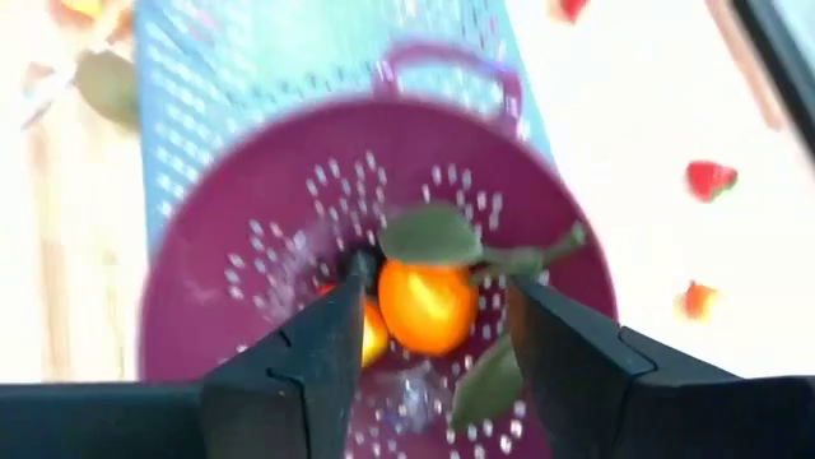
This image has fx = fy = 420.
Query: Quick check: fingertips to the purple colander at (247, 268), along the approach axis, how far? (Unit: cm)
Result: 5.5 cm
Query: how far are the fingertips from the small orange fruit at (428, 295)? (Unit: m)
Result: 0.049 m
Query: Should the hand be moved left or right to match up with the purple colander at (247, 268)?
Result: left
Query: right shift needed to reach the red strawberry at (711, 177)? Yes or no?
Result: yes
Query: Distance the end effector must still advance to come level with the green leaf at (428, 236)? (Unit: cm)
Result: 5.4 cm
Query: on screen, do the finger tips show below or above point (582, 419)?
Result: above
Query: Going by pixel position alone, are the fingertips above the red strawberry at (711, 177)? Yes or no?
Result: no
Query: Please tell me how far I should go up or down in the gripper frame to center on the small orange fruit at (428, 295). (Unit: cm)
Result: 2.3 cm down
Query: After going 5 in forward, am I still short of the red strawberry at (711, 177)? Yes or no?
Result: yes
